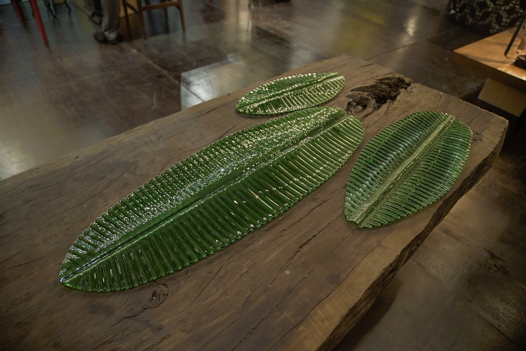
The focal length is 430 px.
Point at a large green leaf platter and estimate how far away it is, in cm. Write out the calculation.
Position in the image: (211, 199)
Endpoints: (62, 281), (356, 120)
Size in the image = √((356 − 62)² + (281 − 120)²) = 335 px
Actual size ≈ 63.0 cm
Distance from the camera = focal length × actual size ÷ size in the image = 430 × 63.0 ÷ 335 = 80.9 cm
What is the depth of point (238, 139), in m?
0.934
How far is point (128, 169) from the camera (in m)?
0.872
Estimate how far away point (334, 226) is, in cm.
80.3
